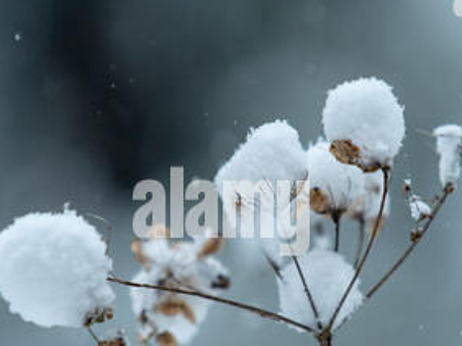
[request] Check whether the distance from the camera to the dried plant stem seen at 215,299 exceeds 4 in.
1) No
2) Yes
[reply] 2
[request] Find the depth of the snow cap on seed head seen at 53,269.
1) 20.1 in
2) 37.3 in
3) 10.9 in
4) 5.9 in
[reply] 4
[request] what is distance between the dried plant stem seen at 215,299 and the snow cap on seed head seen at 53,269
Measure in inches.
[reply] 1.0 in
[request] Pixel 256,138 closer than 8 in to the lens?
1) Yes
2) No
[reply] 1
